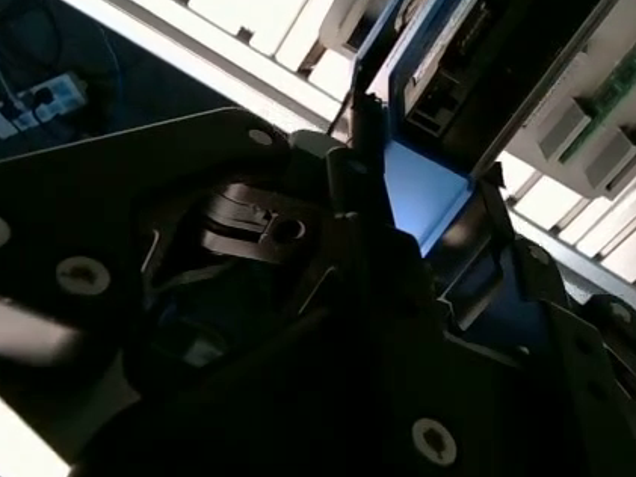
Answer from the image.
### How much further from the camera does the spot at pixel (231,6) appear to be than the disk at (426,193)? (in cm) Format: JSON
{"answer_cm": 20.4}

### How far is the spot at pixel (461,245) from where the picture was taken? (in cm) Format: JSON
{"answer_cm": 13.2}

### Is the spot at pixel (562,370) further back in the scene than the spot at pixel (287,190)? Format: JSON
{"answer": false}

### Camera distance of the spot at pixel (453,356)? (in cm) Format: JSON
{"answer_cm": 8.2}

